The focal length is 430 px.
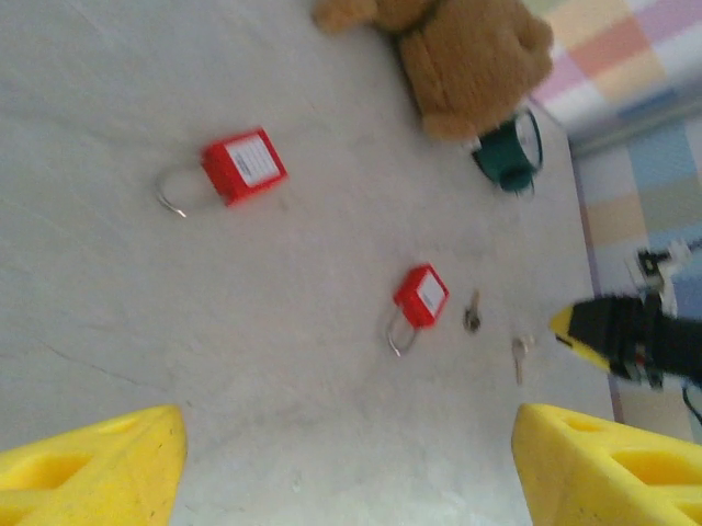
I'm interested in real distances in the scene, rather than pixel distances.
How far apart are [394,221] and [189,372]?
0.745 ft

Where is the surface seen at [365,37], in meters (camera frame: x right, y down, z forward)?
(0.021, -0.229, 0.432)

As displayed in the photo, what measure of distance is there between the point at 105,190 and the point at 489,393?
1.269ft

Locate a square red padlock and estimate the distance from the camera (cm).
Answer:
(244, 167), 27.3 cm

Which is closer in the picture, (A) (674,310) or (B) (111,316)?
(B) (111,316)

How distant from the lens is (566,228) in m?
0.70

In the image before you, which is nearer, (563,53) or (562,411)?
(562,411)

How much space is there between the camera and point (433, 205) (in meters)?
0.45

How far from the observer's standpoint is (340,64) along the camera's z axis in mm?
395

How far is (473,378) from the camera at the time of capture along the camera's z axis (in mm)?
425

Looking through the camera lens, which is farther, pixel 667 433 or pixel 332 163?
pixel 667 433

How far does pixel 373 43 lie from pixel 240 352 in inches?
13.51

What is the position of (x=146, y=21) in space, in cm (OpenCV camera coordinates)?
(-12.7, -15.5, 27.2)

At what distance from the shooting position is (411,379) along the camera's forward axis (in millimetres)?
365

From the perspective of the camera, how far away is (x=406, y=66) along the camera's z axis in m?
0.44

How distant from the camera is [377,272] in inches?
14.39

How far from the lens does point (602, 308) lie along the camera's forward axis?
0.41 meters

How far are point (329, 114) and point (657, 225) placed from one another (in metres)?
0.67
